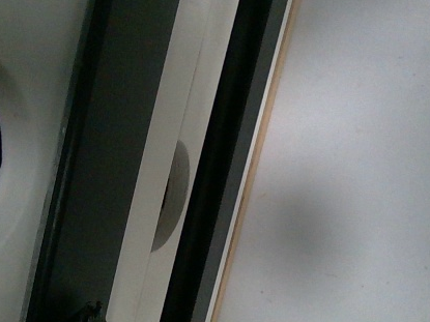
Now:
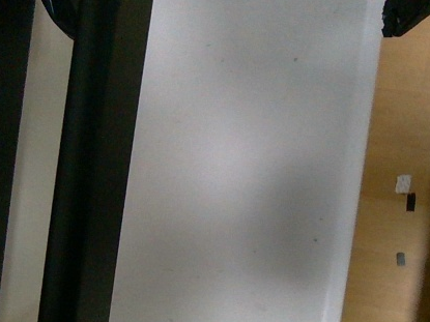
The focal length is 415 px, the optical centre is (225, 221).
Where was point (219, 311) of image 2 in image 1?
[380, 321]
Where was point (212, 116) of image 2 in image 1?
[396, 130]
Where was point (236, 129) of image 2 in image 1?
[421, 145]
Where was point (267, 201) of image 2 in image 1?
out of view
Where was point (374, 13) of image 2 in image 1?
out of view
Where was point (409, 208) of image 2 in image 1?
out of view
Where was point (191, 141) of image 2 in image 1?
[370, 152]
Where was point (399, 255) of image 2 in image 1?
out of view
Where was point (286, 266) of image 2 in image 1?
out of view
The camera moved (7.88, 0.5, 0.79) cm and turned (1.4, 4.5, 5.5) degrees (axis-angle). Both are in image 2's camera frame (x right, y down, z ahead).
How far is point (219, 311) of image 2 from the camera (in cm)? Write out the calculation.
Match in image 1: (380, 321)
Lens distortion: small
Without the rotation = (380, 321) rotated by (-1.4, -4.5, -5.5) degrees = (354, 315)
Shift in x = 354 − 219 = 135 px
Pixels from centre = 354 − 225 = 129 px
Depth = (focal length × move right − pixels from centre × move ahead) ÷ shift = (415 × 7.88 − 129 × 0.79) ÷ 135 = (3270.2 − 101.91) ÷ 135 = 3168.29 ÷ 135 = 23.5 cm
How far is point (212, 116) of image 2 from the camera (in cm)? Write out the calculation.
Match in image 1: (396, 130)
Lens distortion: small
Without the rotation = (396, 130) rotated by (-1.4, -4.5, -5.5) degrees = (350, 129)
Shift in x = 350 − 212 = 138 px
Pixels from centre = 350 − 225 = 125 px
Depth = (focal length × move right − pixels from centre × move ahead) ÷ shift = (415 × 7.88 − 125 × 0.79) ÷ 138 = (3270.2 − 98.75) ÷ 138 = 3171.45 ÷ 138 = 23.0 cm
